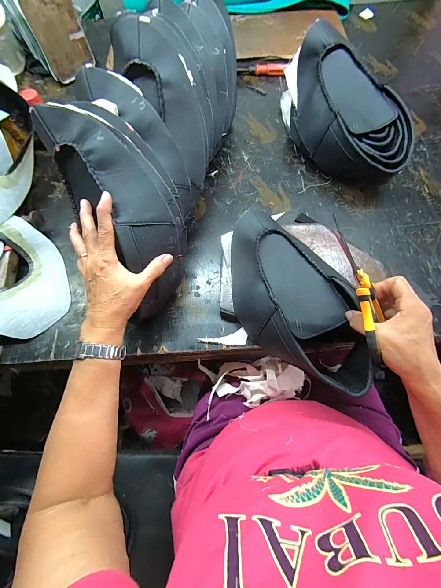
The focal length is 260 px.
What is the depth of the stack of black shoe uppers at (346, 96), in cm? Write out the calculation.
Endpoints: (290, 60), (395, 174)
Physical size: about 29.9 cm
Size in the image = sqrt((395 - 290)^2 + (174 - 60)^2) = 155 px
Depth = focal length * physical size / size in the image = 260 * 29.9 / 155 = 50.2 cm
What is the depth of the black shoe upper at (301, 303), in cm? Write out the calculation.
Endpoints: (230, 255), (373, 372)
Physical size: about 27.0 cm
Size in the image = sqrt((373 - 230)^2 + (372 - 255)^2) = 185 px
Depth = focal length * physical size / size in the image = 260 * 27.0 / 185 = 37.9 cm
